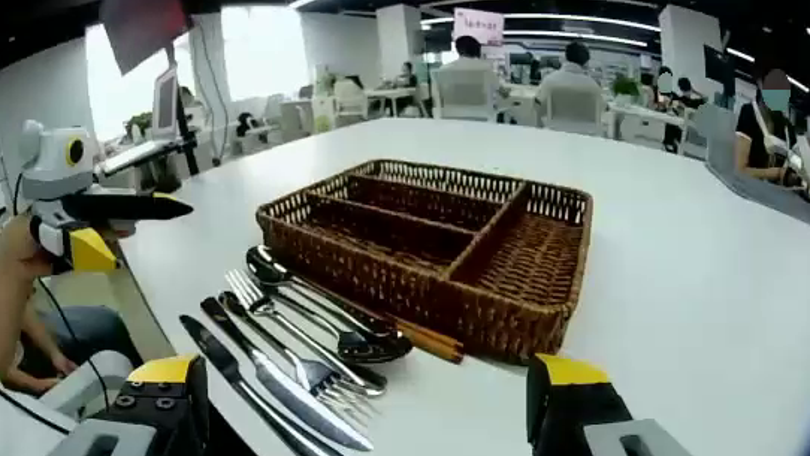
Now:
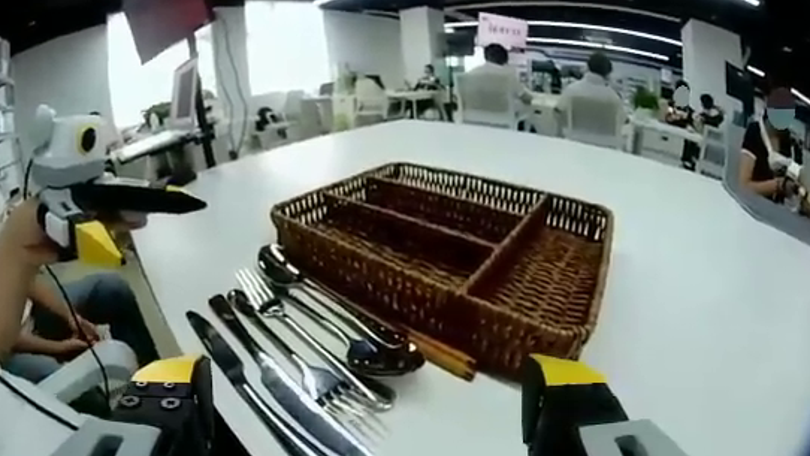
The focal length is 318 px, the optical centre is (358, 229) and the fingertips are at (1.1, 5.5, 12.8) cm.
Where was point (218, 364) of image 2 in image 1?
[214, 363]
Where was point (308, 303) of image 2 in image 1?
[298, 299]
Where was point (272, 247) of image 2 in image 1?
[259, 248]
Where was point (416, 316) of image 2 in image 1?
[402, 305]
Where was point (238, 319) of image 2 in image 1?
[230, 319]
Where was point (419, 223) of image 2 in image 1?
[401, 216]
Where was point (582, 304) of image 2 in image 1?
[564, 285]
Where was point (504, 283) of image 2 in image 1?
[487, 269]
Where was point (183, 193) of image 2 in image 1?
[170, 199]
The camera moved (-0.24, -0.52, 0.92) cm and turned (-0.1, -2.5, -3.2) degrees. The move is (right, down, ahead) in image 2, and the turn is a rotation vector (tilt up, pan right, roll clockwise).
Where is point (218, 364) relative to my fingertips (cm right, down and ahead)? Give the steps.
In image 1: (214, 363)
Lens distortion: noticeable, but triangulation still works here
Without the rotation = (214, 363) rotated by (0.1, 2.5, 3.2) degrees = (223, 352)
Disparity in y = 352 - 364 = -12 px
Pixels from centre = 352 - 229 = 123 px
Depth = (focal length * move down - pixels from centre * move ahead) / disparity = (318 * (-0.52) - 123 * 0.92) / (-12) = (-165.36 - 113.16) / (-12) = -278.52 / (-12) = 23.2 cm
Right of the camera ~ -11.8 cm
Down from the camera ~ 11.4 cm
From the fingertips = (right, down, depth) - fingertips = (-11.8, 11.4, 23.2) - (1.1, 5.5, 12.8) = (-12.9, 5.9, 10.4) cm
Would closing now pinch that exact spot? no
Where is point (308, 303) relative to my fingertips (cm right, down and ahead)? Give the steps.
In image 1: (298, 299)
Lens distortion: small
Without the rotation = (298, 299) rotated by (0.1, 2.5, 3.2) degrees = (309, 295)
Disparity in y = 295 - 303 = -8 px, too small to triangulate
Depth by eye ~ 29.3 cm
Right of the camera ~ -4.8 cm
Down from the camera ~ 7.0 cm
From the fingertips = (right, down, depth) - fingertips = (-4.8, 7.0, 29.3) - (1.1, 5.5, 12.8) = (-5.9, 1.5, 16.5) cm
Would closing now pinch that exact spot? no
